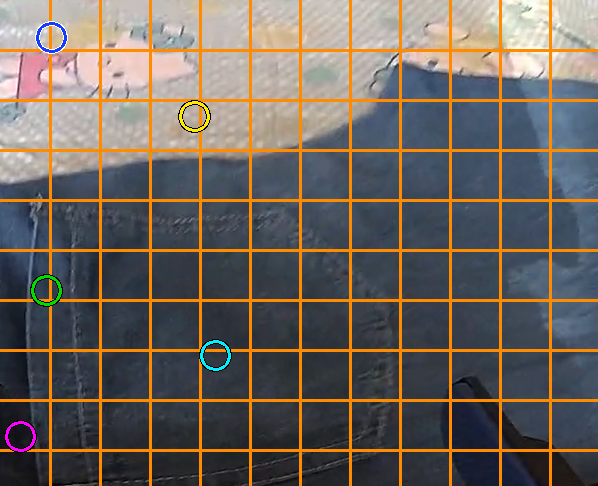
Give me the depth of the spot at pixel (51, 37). The spot at pixel (51, 37) sits 297 mm from the camera.
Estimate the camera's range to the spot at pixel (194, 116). In camera coordinates, the spot at pixel (194, 116) has a depth of 262 mm.
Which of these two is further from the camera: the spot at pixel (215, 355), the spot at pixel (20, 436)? Of the two, the spot at pixel (215, 355) and the spot at pixel (20, 436), the farther is the spot at pixel (215, 355).
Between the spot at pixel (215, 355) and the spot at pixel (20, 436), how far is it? The Euclidean distance from the spot at pixel (20, 436) to the spot at pixel (215, 355) measures 66 mm.
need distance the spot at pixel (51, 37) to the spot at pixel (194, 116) Straight-line distance, the spot at pixel (51, 37) to the spot at pixel (194, 116): 129 mm.
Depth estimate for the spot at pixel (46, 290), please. The spot at pixel (46, 290) appears at a camera distance of 145 mm.
